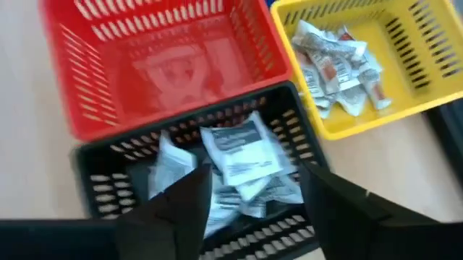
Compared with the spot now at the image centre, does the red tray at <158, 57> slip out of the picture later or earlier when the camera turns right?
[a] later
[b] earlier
b
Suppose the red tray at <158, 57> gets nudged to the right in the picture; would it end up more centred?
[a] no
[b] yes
b
